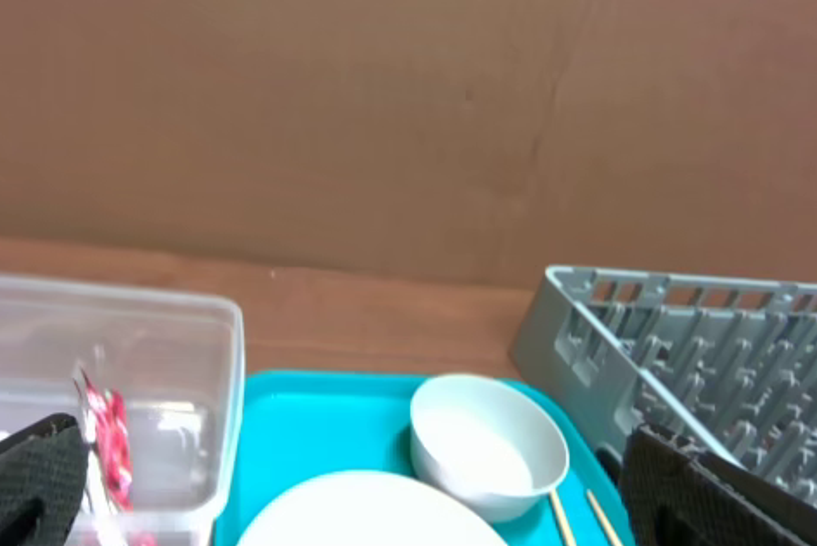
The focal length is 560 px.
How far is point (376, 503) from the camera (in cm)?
37.8
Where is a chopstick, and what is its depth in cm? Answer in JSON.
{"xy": [606, 526], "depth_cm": 41.4}
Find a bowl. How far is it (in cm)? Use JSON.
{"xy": [487, 444], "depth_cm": 46.1}
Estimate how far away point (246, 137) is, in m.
0.608
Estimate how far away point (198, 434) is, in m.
0.415
